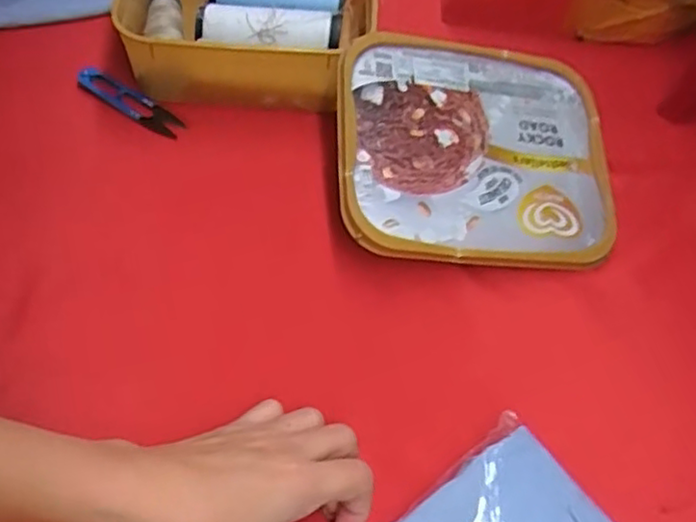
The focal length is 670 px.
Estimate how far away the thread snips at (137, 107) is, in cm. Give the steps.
Endpoints: (77, 76), (176, 135)
Actual size: about 9.1 cm
Size in pixels = sqrt((176 - 77)^2 + (135 - 76)^2) = 115 px
Depth = focal length * actual size / size in pixels = 670 * 9.1 / 115 = 53.0 cm
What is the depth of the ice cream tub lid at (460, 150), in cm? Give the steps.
Endpoints: (336, 150), (605, 152)
Actual size: about 18.7 cm
Size in pixels = sqrt((605 - 336)^2 + (152 - 150)^2) = 269 px
Depth = focal length * actual size / size in pixels = 670 * 18.7 / 269 = 46.6 cm
